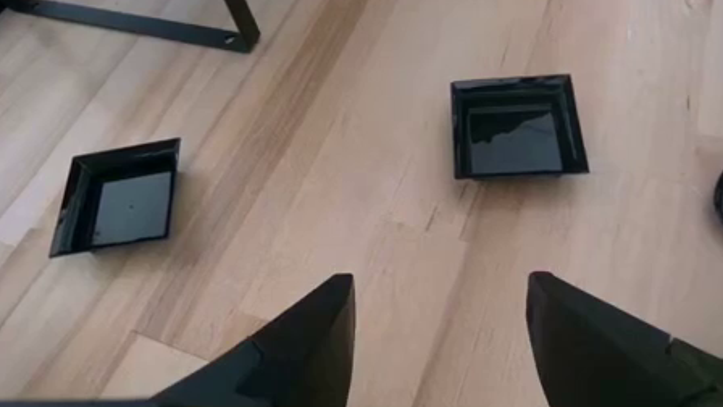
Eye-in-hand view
Input: the point at (386, 213) vs the point at (286, 372), which is further away
Output: The point at (386, 213).
Input: How far does the camera sit from the point at (528, 181)? [centimetres] A rough figure will do.
Output: 26 cm.
Input: What is the depth value of the point at (652, 159)? [centimetres] A rough figure will do.
Output: 25 cm.
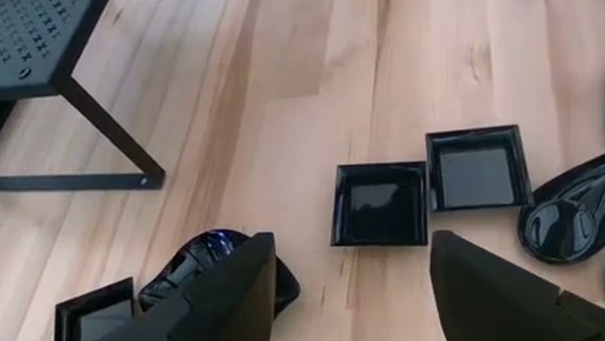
Input: the point at (331, 123) vs the point at (344, 258), which is further away
Output: The point at (331, 123).
Input: How far does the camera sit from the point at (382, 56)? [centimetres] A rough figure will do.
Output: 40 cm.
Input: What is the depth value of the point at (75, 45)? [centimetres] A rough figure will do.
Output: 30 cm.
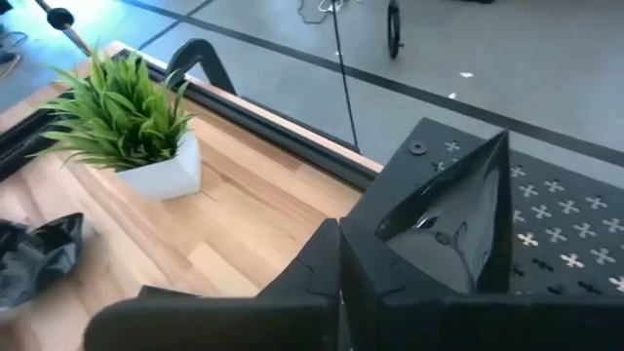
Input: the point at (52, 214) vs the point at (375, 290), which is further away
Output: The point at (52, 214).
Input: How far does the camera sit from the point at (609, 109)? [centimetres] A rough figure will do.
Output: 131 cm.
Input: What is the depth value of the point at (89, 65)? [centimetres] A rough figure will do.
Output: 58 cm.
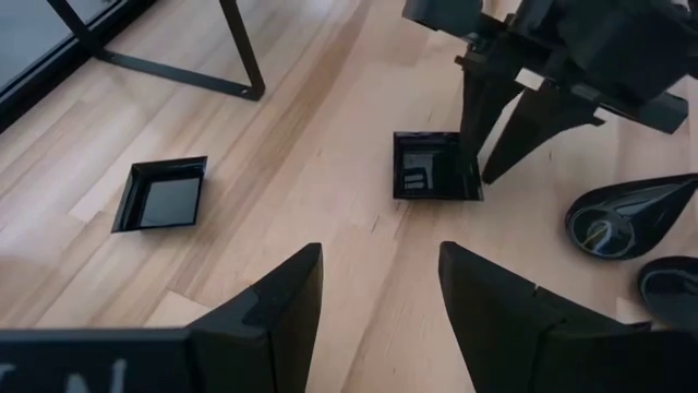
Input: the point at (455, 262) vs the point at (410, 166), which is further away
Output: The point at (410, 166).
Input: How far does the camera sit from the point at (433, 182)? [centimetres] A rough figure will do.
Output: 26 cm.
Input: What is the depth value of the point at (137, 311)? [centimetres] A rough figure will do.
Output: 24 cm.
